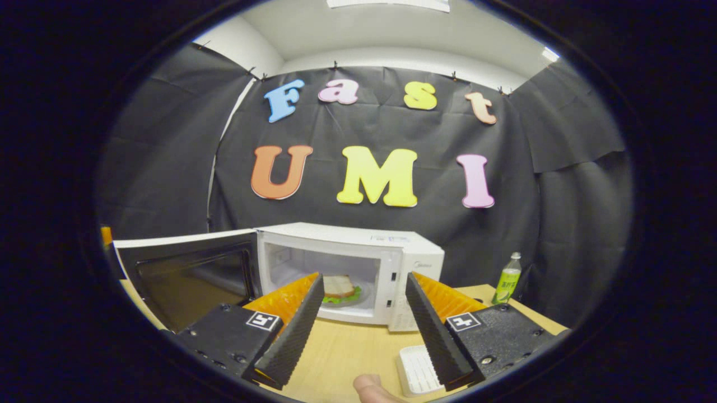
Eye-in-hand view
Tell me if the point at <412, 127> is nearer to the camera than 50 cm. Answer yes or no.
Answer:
No.
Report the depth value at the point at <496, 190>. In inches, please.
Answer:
27.0 in.
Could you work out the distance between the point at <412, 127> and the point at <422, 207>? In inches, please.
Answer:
17.8 in.
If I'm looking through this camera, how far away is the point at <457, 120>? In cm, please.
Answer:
75.6 cm.
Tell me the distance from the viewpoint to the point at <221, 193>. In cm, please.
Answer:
64.6 cm.
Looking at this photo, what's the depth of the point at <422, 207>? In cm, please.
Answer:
74.5 cm.
